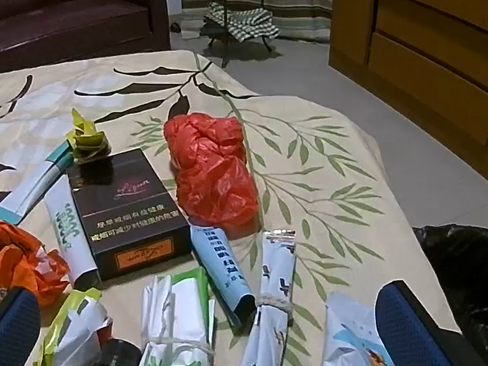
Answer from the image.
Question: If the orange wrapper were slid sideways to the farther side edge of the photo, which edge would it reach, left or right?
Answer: Right

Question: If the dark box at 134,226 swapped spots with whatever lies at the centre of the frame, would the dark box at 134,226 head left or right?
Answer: Right

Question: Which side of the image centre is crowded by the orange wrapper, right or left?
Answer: Left

